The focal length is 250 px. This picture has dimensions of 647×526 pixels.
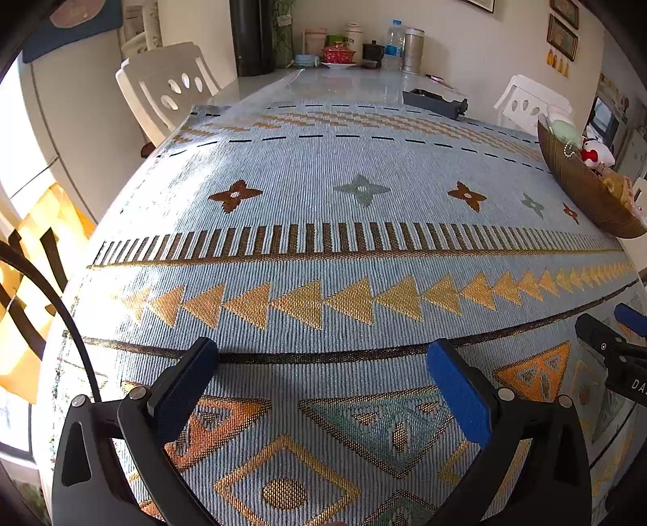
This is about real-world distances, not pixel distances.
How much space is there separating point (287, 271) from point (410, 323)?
73mm

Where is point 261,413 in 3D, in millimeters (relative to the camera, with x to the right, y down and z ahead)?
(-26, 63, 95)

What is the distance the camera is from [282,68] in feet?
1.972

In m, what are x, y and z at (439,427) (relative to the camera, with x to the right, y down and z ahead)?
(0.055, 0.072, 0.088)

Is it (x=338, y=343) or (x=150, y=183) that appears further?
(x=150, y=183)

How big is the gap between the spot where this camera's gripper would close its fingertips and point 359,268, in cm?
4.4

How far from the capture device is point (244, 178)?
0.195 metres

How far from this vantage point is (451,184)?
0.195m

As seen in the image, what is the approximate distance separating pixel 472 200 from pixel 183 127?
38.3 centimetres

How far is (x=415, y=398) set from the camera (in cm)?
9.8

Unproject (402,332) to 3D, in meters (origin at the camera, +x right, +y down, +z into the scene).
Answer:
(0.041, 0.031, 0.118)

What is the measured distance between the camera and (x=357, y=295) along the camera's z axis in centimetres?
13.0

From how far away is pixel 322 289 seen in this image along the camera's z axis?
132 millimetres

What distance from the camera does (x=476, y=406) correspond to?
0.061m

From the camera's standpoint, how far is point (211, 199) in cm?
18.0

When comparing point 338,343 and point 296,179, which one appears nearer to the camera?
point 338,343

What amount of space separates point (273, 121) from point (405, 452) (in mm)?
344

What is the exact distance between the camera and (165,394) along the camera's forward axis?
0.063 m

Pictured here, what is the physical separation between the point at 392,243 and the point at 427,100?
34.3cm

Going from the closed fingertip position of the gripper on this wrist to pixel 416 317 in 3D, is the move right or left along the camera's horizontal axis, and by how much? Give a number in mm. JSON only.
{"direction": "right", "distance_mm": 51}

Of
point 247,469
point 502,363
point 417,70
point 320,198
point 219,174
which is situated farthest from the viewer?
point 417,70

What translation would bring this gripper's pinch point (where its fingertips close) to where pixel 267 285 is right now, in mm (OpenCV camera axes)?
(-29, -26, 4)

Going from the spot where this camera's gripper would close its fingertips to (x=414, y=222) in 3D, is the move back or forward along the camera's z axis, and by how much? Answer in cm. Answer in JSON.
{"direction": "forward", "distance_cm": 3.3}

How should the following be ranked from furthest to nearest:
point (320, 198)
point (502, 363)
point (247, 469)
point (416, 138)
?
point (416, 138)
point (320, 198)
point (502, 363)
point (247, 469)

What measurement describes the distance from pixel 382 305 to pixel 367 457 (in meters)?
0.076

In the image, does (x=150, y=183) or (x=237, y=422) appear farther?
(x=150, y=183)

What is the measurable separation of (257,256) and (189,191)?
10.8 centimetres
